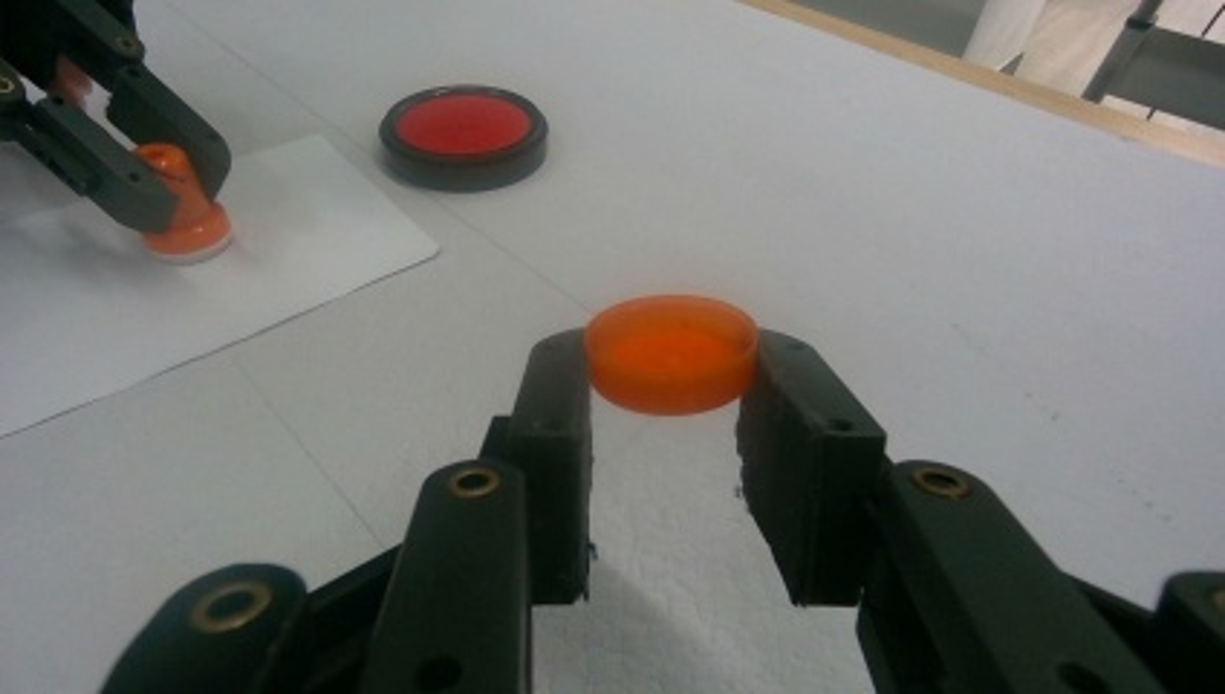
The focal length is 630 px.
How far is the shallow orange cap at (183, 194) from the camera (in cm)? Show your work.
True size ≈ 3.7 cm
Edge pixels: (180, 147), (188, 262)
Size in the image = sqrt((188 - 180)^2 + (262 - 147)^2) = 115 px
Distance from the camera = focal length * true size / size in the image = 630 * 3.7 / 115 = 20.3 cm
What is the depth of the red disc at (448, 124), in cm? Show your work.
True size ≈ 5.5 cm
Edge pixels: (397, 124), (530, 124)
Size in the image = 530 - 397 = 133 px
Distance from the camera = focal length * true size / size in the image = 630 * 5.5 / 133 = 26.1 cm
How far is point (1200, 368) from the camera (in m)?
0.203
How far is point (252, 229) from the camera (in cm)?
22.4
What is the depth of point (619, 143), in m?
0.284
